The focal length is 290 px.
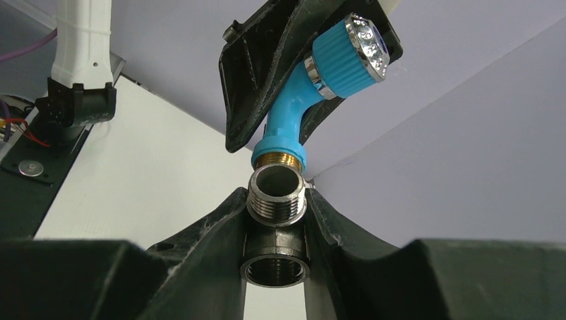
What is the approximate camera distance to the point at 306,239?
0.094m

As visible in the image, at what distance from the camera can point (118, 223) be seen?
50.5 centimetres

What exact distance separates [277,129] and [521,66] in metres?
0.896

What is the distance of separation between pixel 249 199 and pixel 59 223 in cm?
48.0

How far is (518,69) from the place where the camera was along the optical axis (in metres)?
0.742

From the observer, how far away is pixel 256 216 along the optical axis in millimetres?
106

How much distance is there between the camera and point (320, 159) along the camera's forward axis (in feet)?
3.498

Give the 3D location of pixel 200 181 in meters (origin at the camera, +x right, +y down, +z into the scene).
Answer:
(-0.193, 0.054, 0.693)

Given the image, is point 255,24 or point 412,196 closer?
point 255,24

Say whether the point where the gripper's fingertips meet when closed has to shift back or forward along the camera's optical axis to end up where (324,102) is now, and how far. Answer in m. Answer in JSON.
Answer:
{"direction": "forward", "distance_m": 0.026}

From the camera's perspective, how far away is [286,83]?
6.04 inches

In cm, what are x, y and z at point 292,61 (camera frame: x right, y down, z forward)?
(0.6, -5.3, 15.5)

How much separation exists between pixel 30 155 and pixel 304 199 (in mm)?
534

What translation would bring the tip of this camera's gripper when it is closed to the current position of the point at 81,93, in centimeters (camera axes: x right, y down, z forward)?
(-28.9, -11.4, 26.9)

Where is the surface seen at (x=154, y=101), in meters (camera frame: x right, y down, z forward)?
(-0.318, -0.145, 0.723)

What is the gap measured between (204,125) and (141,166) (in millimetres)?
253

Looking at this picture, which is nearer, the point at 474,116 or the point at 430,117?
the point at 474,116

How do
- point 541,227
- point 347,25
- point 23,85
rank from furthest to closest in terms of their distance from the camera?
1. point 541,227
2. point 23,85
3. point 347,25

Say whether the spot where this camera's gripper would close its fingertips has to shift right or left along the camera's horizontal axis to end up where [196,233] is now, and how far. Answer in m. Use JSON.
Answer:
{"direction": "left", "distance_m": 0.023}

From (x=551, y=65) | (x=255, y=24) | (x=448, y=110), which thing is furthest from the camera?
(x=448, y=110)

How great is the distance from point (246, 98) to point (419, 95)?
839 millimetres

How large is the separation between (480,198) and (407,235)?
0.647 ft

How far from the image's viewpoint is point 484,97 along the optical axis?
0.774m

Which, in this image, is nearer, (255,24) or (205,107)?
(255,24)

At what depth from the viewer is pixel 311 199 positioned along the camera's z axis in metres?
0.120

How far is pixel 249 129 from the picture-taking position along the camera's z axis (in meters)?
0.155

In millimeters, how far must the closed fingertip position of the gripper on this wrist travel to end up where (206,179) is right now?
590
